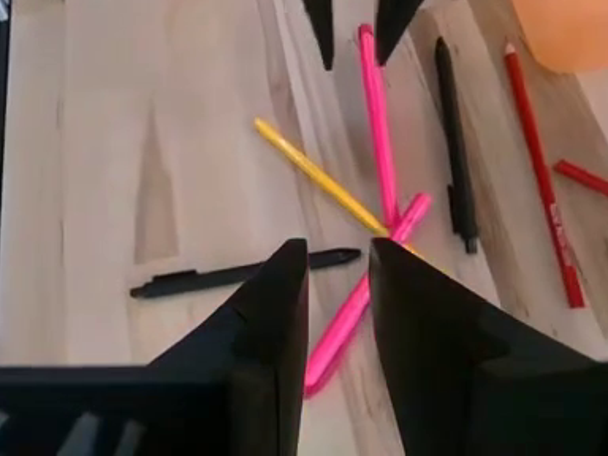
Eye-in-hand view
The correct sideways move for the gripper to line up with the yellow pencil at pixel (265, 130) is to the left.
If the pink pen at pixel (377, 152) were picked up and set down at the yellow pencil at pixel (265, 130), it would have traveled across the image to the left.
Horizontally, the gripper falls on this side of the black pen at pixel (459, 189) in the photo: left
